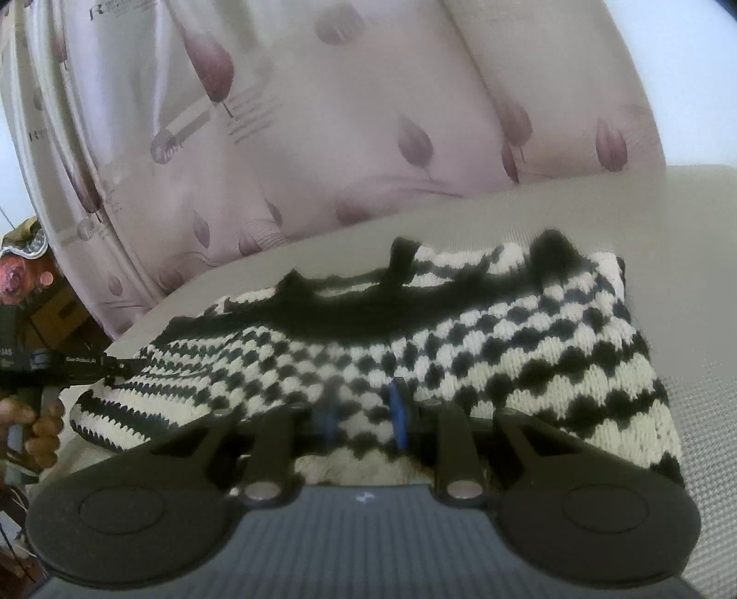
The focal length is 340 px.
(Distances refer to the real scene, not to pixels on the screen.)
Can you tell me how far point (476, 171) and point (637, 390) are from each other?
0.451 metres

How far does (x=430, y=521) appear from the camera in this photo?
5.0 cm

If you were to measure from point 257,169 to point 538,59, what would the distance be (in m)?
0.473

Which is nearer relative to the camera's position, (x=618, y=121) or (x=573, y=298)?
(x=573, y=298)

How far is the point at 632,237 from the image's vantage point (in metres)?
0.238

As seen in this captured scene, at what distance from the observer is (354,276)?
0.385 meters

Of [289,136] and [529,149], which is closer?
[529,149]

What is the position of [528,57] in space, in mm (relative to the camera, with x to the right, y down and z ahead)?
(202, -322, 317)

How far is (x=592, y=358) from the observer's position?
10.6 centimetres

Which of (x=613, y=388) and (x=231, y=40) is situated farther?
(x=231, y=40)

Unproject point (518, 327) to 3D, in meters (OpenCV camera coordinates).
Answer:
(0.063, 0.007, 0.136)

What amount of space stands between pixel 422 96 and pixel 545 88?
0.587ft

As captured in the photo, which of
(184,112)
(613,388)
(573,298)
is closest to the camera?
(613,388)

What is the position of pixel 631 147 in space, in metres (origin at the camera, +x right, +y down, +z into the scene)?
(0.377, -0.235, 0.348)

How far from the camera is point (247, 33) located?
386 mm

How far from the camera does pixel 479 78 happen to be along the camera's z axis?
1.250 ft

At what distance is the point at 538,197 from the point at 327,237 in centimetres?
34.7

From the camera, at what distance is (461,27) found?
1.017 feet

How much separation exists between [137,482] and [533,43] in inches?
20.39

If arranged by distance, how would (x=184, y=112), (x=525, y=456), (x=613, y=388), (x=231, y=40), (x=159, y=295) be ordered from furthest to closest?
(x=159, y=295) > (x=184, y=112) > (x=231, y=40) > (x=613, y=388) > (x=525, y=456)

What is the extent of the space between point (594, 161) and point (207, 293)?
27.00 inches

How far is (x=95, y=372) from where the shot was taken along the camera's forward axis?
10.40 inches

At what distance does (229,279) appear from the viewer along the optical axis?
61.6 cm
